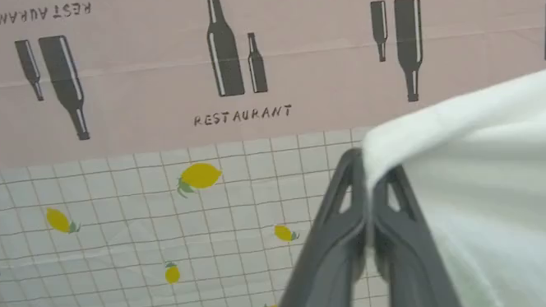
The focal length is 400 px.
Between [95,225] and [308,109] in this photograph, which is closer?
[308,109]

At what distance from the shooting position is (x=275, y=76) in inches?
27.73

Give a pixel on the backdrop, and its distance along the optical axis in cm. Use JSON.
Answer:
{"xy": [242, 56], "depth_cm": 69.7}

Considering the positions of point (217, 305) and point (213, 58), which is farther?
point (217, 305)

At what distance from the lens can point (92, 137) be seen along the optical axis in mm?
774

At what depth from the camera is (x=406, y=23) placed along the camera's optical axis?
25.48 inches

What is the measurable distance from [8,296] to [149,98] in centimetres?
52.1

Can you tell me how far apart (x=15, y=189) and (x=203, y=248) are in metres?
0.352

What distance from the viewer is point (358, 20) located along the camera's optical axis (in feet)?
2.150

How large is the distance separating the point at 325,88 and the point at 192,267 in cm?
44.5

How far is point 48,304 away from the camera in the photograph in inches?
35.83

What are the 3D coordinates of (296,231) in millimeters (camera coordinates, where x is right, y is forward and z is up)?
(48, 802, -152)

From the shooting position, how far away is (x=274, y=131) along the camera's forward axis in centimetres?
73.7

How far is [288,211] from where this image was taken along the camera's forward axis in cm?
78.9

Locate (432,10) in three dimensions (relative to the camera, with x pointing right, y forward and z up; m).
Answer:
(0.267, 0.635, 0.245)

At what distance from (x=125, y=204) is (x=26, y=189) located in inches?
6.90

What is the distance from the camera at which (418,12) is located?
639 millimetres

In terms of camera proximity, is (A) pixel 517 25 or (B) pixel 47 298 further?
(B) pixel 47 298
